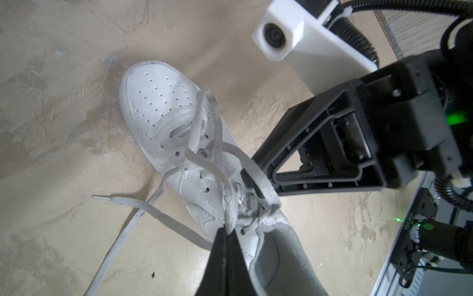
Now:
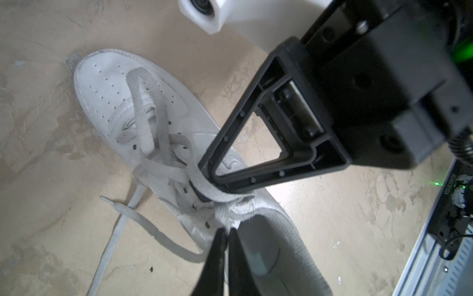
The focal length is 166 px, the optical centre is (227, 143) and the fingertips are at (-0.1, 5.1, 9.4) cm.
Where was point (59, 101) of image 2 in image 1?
[92, 96]
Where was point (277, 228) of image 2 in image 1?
[286, 242]
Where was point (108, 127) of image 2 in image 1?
[152, 132]
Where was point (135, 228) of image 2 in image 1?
[143, 231]
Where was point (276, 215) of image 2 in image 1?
[289, 231]
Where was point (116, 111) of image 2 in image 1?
[163, 119]
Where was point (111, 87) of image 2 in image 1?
[160, 96]
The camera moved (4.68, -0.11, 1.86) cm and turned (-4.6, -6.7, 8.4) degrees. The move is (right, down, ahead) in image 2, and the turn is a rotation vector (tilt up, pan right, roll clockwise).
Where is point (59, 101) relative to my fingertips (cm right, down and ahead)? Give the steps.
Same point in image 1: (92, 96)
Lens distortion: small
Corrected for the turn = (92, 96) rotated by (4.6, 6.7, -8.4) degrees = (113, 104)
Parallax in x = 113 - 59 = 54 px
Pixels from centre = 113 - 227 = -114 px
Depth = (focal length * move right - pixels from centre * move ahead) / parallax = (166 * 4.68 - (-114) * 1.86) / 54 = (776.88 - (-212.04)) / 54 = 988.92 / 54 = 18.3 cm
Right of the camera: about -18.5 cm
Down from the camera: about -4.3 cm
From the fingertips = (right, down, depth) - fingertips = (-18.5, -4.3, 18.3) - (-0.1, 5.1, 9.4) = (-18.4, -9.4, 8.9) cm
Between the fingers? no
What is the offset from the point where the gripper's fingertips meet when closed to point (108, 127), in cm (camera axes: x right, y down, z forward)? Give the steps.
Same point in image 1: (152, 132)
Lens distortion: small
Corrected for the turn = (152, 132) rotated by (4.6, 6.7, -8.4) degrees = (172, 129)
Parallax in x = 172 - 108 = 64 px
Pixels from centre = 172 - 227 = -55 px
Depth = (focal length * move right - pixels from centre * move ahead) / parallax = (166 * 4.68 - (-55) * 1.86) / 64 = (776.88 - (-102.3)) / 64 = 879.18 / 64 = 13.7 cm
Right of the camera = (x - centre x) * depth / focal length = (108 - 227) * 13.7 / 166 = -9.8 cm
Down from the camera = (y - centre y) * depth / focal length = (127 - 143) * 13.7 / 166 = -1.3 cm
From the fingertips = (right, down, depth) - fingertips = (-9.8, -1.3, 13.7) - (-0.1, 5.1, 9.4) = (-9.7, -6.4, 4.3) cm
Between the fingers? no
